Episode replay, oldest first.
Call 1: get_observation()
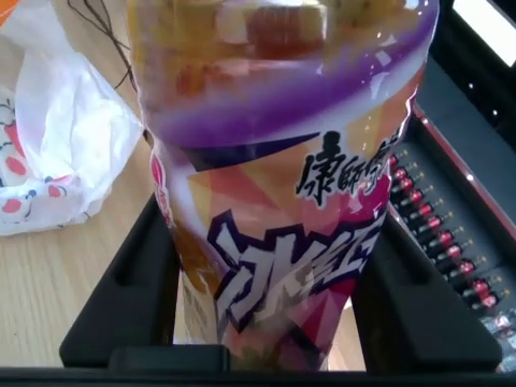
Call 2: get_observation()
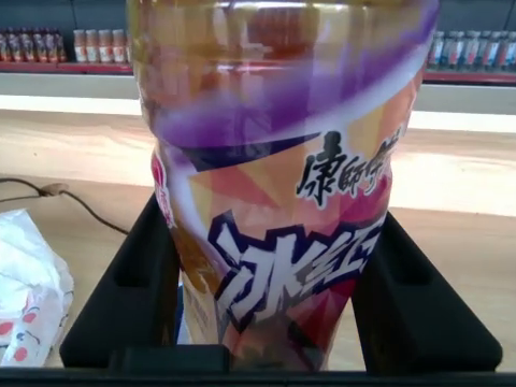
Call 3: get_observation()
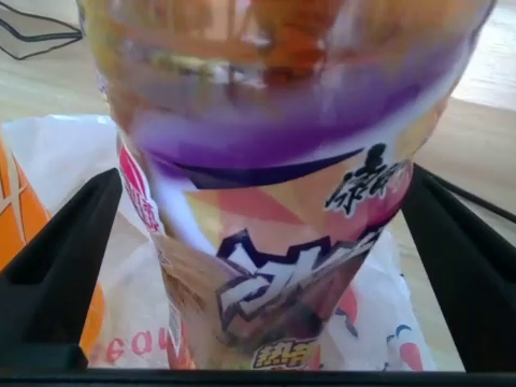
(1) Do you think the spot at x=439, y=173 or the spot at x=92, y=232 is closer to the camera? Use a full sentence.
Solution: Looking at the spot at x=439, y=173 and the spot at x=92, y=232, what sits nearer the lens is the spot at x=92, y=232.
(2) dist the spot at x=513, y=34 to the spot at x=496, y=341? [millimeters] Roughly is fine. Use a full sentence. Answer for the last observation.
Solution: The spot at x=496, y=341 lies at a distance from the spot at x=513, y=34 of about 324 mm.
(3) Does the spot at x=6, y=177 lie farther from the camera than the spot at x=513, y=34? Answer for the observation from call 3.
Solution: no
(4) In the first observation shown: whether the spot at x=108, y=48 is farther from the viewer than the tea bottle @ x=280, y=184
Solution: yes
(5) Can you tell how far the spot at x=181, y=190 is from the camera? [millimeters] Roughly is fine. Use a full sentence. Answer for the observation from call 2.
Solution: Seen from the camera, the spot at x=181, y=190 lies at a depth of 75 mm.
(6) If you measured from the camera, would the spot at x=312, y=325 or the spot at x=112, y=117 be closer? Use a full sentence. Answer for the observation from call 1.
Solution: Out of the spot at x=312, y=325 and the spot at x=112, y=117, closest to the camera is the spot at x=312, y=325.
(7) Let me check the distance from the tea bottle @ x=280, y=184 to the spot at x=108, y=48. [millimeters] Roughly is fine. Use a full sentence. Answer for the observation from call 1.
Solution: The distance from the tea bottle @ x=280, y=184 to the spot at x=108, y=48 is 614 mm.
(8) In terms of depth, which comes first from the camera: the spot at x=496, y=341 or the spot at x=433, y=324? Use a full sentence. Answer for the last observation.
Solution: For the spot at x=496, y=341 versus the spot at x=433, y=324, closer to the camera is the spot at x=496, y=341.
